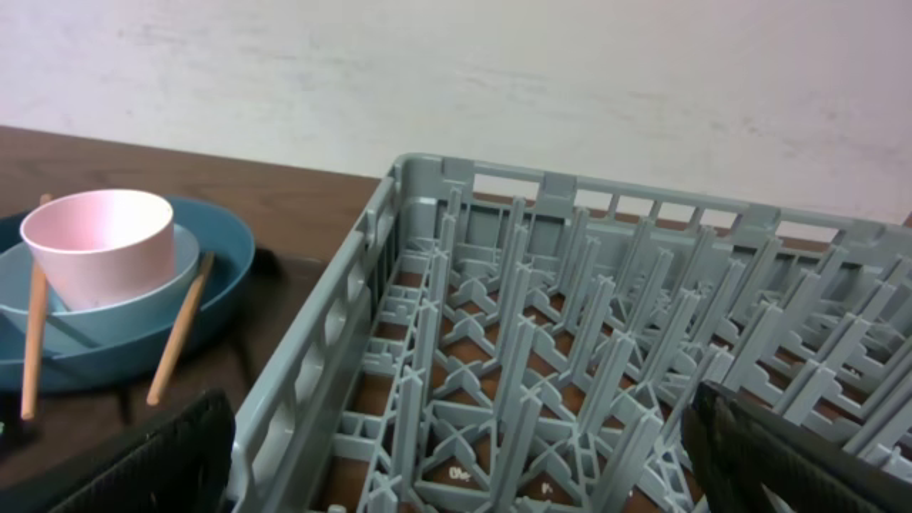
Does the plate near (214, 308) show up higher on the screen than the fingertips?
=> yes
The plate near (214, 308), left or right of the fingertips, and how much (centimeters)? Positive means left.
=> +15
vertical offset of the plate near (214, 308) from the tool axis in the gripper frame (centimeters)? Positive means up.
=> -8
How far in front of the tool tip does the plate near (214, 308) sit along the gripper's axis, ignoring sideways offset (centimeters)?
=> 18
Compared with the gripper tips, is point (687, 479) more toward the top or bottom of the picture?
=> bottom
